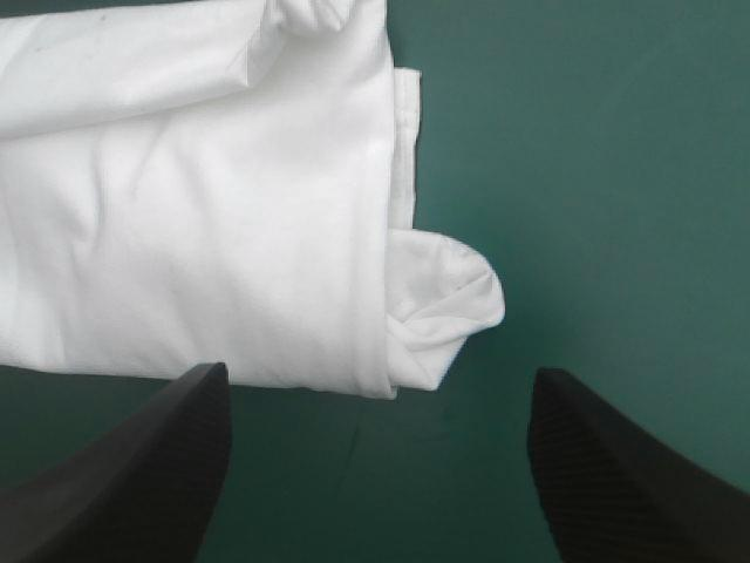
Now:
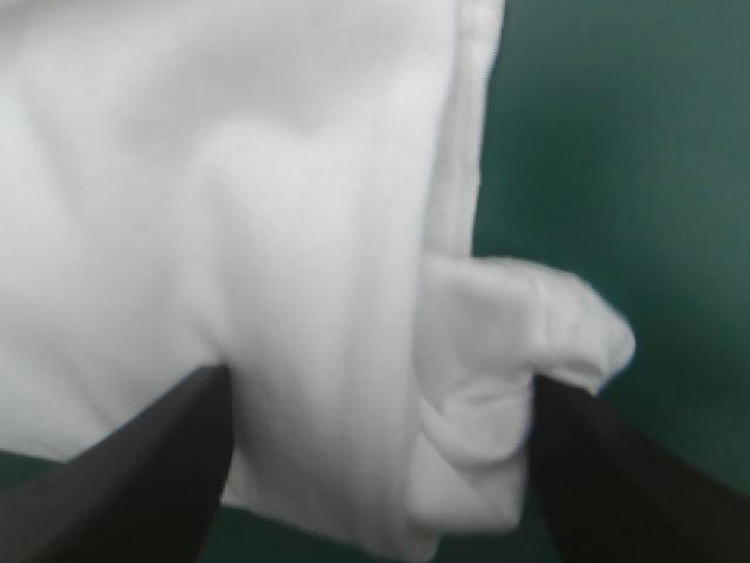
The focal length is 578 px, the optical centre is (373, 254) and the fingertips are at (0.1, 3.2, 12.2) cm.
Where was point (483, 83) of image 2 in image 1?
[413, 148]
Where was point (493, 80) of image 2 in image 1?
[418, 146]
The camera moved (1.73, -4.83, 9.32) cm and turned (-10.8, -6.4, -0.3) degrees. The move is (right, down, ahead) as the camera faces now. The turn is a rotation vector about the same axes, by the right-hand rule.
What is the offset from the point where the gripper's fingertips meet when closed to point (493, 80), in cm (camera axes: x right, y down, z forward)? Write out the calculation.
In image 1: (418, 146)
Lens distortion: small
Without the rotation = (418, 146) rotated by (10.8, 6.4, 0.3) degrees = (489, 25)
Shift in y = 25 - 80 = -55 px
Pixels from centre = 25 - 254 = -229 px
Depth = (focal length · move down - pixels from centre · move ahead) / shift = (578 · (-4.83) - (-229) · 9.32) / (-55) = (-2791.74 - (-2134.28)) / (-55) = -657.46 / (-55) = 12.0 cm
Right of the camera = (x - centre x) · depth / focal length = (493 - 373) · 12.0 / 578 = 2.5 cm
Down from the camera = (y - centre y) · depth / focal length = (80 - 254) · 12.0 / 578 = -3.6 cm
From the fingertips = (right, down, depth) - fingertips = (2.5, -3.6, 12.0) - (0.1, 3.2, 12.2) = (2.4, -6.8, -0.2) cm
Is that point where the fingertips would close? no
